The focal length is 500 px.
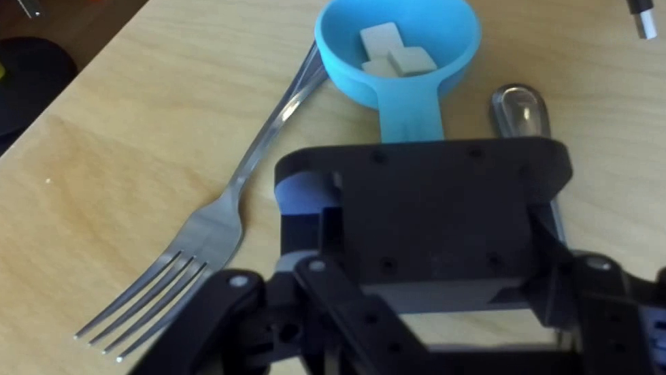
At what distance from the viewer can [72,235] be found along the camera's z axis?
0.218 m

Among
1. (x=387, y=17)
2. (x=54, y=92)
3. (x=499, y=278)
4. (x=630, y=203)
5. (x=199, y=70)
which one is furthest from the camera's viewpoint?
(x=54, y=92)

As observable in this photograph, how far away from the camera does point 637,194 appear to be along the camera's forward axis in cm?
21.4

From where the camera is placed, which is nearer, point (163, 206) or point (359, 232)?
point (359, 232)

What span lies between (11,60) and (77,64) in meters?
0.151

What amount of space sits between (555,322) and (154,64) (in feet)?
0.757

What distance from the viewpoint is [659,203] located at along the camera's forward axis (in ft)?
0.694

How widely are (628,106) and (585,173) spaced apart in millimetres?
47

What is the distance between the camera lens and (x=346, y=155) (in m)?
0.155

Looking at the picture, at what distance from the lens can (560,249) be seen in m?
0.133

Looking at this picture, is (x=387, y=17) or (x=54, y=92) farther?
(x=54, y=92)

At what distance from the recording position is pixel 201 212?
8.59 inches

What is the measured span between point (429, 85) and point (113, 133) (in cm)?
15.5

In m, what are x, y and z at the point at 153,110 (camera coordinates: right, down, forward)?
(-0.091, -0.039, 0.253)

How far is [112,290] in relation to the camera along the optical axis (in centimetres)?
20.5

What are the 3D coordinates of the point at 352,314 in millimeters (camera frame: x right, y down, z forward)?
(4, 25, 97)

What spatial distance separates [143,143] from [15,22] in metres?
1.544

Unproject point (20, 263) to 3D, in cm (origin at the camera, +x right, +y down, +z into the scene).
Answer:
(-13.2, 3.2, 21.3)

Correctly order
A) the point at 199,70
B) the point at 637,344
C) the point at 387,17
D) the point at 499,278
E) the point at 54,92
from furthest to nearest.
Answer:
the point at 54,92
the point at 199,70
the point at 387,17
the point at 499,278
the point at 637,344

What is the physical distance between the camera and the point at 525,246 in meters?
0.140

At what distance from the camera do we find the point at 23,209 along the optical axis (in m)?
0.226
